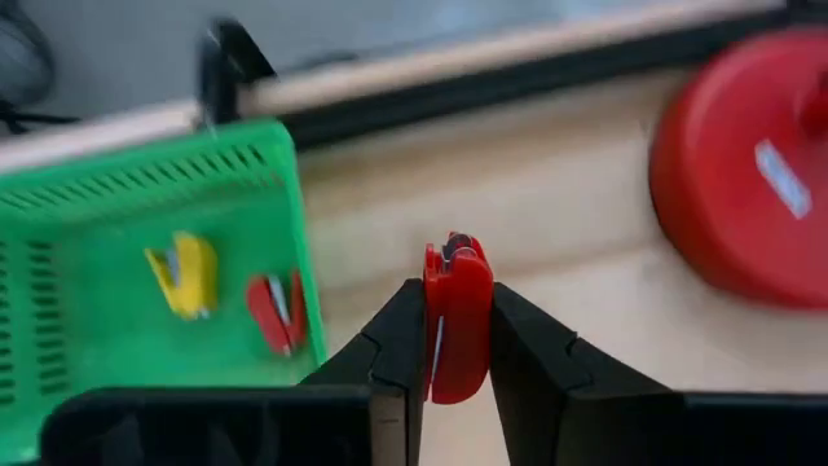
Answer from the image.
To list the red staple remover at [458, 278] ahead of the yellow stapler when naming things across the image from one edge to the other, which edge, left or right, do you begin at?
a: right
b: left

a

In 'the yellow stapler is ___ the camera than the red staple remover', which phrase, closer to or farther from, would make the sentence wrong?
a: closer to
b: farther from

a

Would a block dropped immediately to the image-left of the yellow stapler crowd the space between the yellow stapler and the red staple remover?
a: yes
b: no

b

